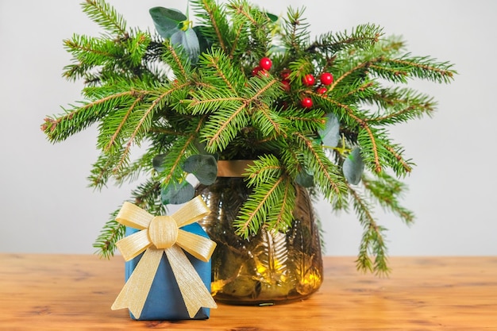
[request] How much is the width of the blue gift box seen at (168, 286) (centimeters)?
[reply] The estimated width of the blue gift box seen at (168, 286) is 8.5 centimetres.
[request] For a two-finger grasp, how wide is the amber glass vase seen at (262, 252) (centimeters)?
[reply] The amber glass vase seen at (262, 252) measures 13.8 centimetres across.
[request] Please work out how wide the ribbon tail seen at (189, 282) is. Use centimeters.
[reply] The real width of the ribbon tail seen at (189, 282) is roughly 2.0 centimetres.
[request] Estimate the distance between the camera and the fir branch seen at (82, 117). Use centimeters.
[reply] The estimated depth of the fir branch seen at (82, 117) from the camera is 83.2 centimetres.
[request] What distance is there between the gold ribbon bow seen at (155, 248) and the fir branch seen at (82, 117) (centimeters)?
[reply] The Euclidean distance from the gold ribbon bow seen at (155, 248) to the fir branch seen at (82, 117) measures 13.9 centimetres.
